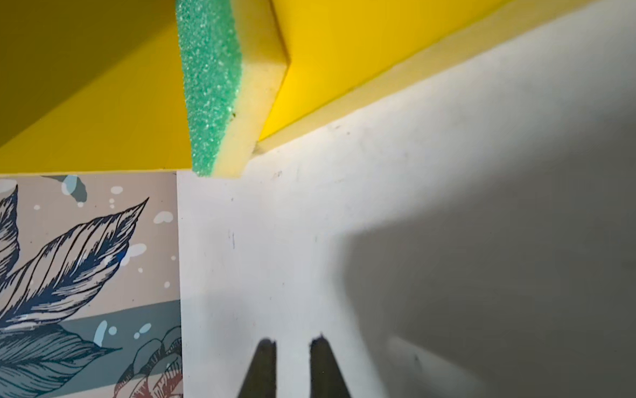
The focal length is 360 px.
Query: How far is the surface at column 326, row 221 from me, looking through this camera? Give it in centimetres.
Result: It's 12 cm away.
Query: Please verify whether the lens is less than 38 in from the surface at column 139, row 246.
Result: Yes
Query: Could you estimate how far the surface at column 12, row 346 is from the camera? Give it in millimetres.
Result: That's 449 mm.
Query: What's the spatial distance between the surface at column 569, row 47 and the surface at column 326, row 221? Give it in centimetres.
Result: 8 cm
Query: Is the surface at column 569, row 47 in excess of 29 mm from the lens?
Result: Yes
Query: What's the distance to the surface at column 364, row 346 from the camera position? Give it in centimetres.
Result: Around 11 cm.
